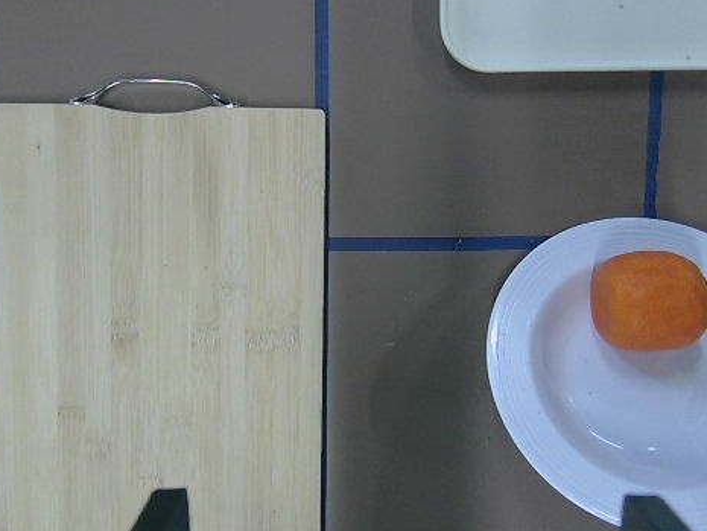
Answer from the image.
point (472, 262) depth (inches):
20.8
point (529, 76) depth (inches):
20.3
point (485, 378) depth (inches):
21.1
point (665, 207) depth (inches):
21.0
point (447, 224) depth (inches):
20.6
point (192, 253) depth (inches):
19.8
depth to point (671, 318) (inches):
19.3
